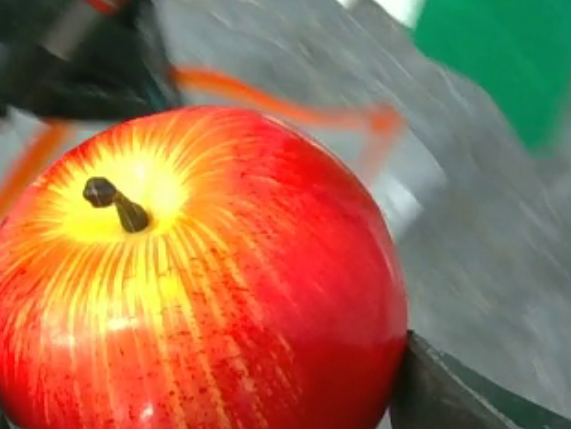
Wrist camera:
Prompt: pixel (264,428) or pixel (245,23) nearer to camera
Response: pixel (264,428)

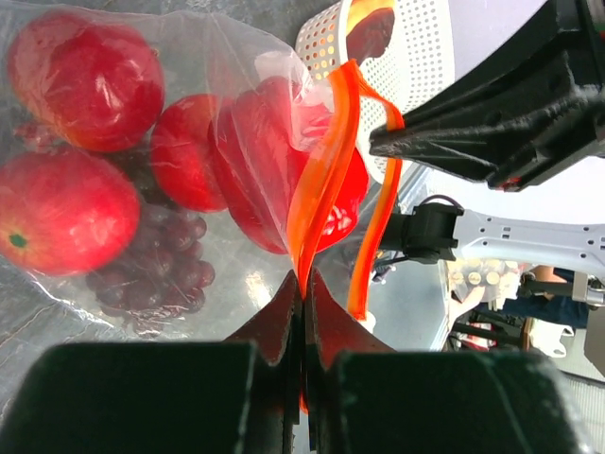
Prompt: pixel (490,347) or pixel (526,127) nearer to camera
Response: pixel (526,127)

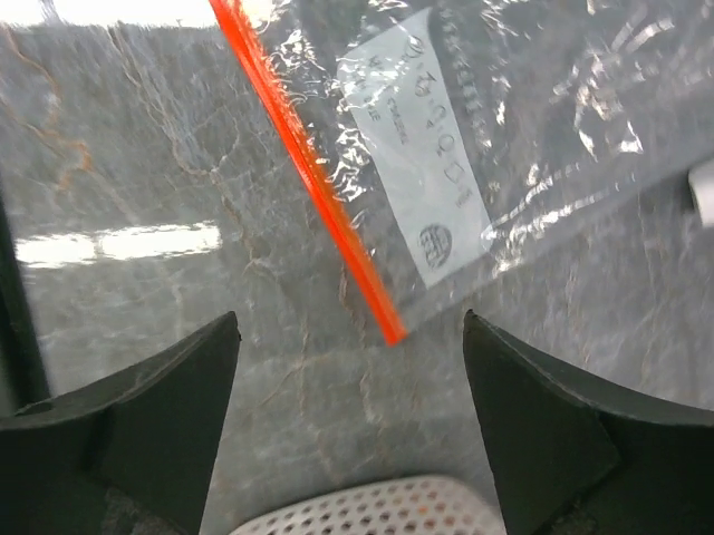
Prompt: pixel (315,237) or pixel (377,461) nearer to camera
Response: pixel (315,237)

